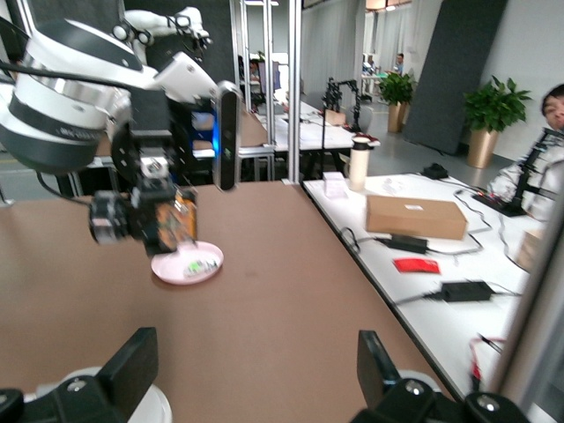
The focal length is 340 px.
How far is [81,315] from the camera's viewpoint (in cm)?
74.1

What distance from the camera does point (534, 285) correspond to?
348mm

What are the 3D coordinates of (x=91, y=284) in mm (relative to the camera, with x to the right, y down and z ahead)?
(-478, 176, 839)

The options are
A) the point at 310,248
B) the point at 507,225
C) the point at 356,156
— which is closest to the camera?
the point at 310,248

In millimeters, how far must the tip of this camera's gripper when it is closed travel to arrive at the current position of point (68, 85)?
323

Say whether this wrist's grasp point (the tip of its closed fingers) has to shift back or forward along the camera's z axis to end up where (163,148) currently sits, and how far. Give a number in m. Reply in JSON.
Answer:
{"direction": "forward", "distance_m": 0.180}

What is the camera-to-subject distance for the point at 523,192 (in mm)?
1245

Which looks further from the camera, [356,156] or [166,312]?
[356,156]

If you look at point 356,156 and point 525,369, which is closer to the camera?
point 525,369

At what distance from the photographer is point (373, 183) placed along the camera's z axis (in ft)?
4.894

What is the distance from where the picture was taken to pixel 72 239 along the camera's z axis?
1045 millimetres

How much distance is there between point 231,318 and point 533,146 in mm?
1293

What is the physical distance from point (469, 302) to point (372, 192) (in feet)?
2.263

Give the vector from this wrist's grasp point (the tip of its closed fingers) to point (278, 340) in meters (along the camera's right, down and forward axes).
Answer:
(0.000, 0.195, 0.517)

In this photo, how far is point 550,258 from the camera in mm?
330

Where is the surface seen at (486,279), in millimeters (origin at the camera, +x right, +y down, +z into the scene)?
(519, 171, 866)

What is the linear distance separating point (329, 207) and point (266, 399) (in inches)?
31.70

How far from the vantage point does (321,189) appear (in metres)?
1.440

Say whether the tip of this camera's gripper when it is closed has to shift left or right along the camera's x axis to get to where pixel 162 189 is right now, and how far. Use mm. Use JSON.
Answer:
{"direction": "left", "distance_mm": 105}

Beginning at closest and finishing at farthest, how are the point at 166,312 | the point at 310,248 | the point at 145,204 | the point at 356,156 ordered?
1. the point at 145,204
2. the point at 166,312
3. the point at 310,248
4. the point at 356,156

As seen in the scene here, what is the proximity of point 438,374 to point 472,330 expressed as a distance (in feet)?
0.507

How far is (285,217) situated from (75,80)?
2.931 ft

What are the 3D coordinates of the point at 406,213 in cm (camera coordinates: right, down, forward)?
(38.8, 0.2, 107.8)

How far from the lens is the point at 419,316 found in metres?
0.745

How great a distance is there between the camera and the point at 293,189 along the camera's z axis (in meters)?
1.439

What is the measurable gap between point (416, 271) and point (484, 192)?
72.9cm

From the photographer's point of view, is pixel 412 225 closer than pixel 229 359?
No
